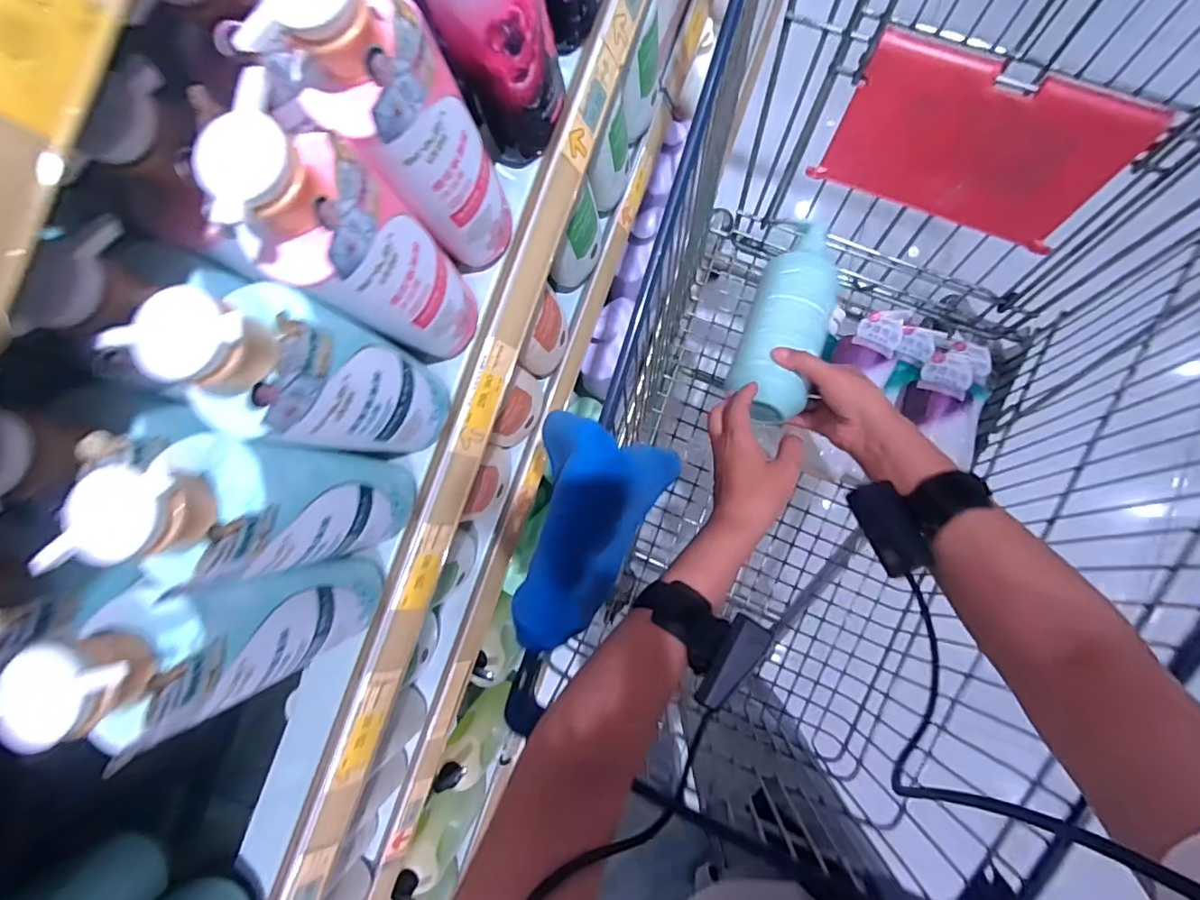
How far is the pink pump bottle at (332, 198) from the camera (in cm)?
34.3
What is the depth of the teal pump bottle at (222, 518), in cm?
33.7
